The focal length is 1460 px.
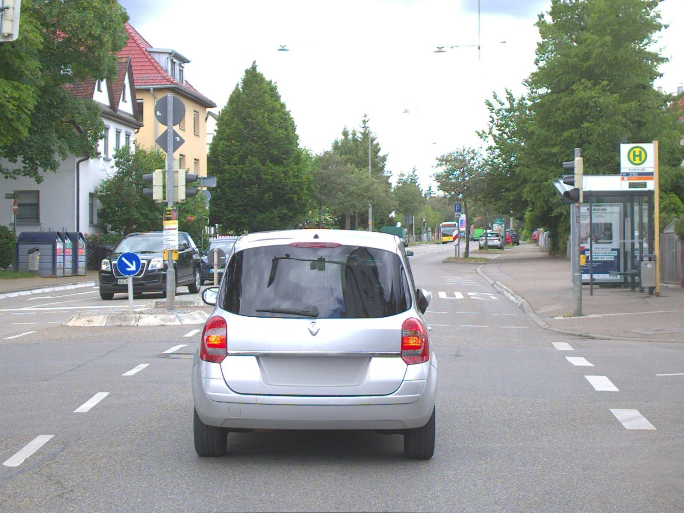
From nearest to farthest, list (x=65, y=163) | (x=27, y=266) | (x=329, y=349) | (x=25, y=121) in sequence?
1. (x=329, y=349)
2. (x=25, y=121)
3. (x=65, y=163)
4. (x=27, y=266)

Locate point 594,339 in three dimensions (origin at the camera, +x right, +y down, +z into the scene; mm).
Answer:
(4065, 1327, 23710)

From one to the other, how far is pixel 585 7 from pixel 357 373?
66134 millimetres

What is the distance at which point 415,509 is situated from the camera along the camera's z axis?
858 centimetres

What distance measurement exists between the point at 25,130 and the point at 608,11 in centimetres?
3136

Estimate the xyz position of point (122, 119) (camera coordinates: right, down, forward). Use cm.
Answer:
(-994, -616, 6627)

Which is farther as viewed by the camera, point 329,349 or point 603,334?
point 603,334

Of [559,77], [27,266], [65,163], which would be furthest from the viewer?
[559,77]

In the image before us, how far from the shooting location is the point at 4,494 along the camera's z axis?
28.6ft

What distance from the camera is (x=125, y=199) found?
63.6m

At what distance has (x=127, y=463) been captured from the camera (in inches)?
399

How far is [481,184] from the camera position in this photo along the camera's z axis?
71.8m

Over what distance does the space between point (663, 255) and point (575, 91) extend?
3748 centimetres

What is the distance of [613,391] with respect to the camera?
15.3m

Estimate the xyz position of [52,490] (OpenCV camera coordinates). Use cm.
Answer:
(-177, 142, 892)

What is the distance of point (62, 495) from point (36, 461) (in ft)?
4.44

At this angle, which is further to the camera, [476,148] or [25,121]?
[476,148]

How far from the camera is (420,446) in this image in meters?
9.54

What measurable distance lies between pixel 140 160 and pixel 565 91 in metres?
21.2

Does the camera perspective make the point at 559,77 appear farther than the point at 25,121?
Yes

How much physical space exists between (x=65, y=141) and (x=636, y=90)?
28.2 meters

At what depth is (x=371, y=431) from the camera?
9.16 m

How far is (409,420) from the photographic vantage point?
9.20 m
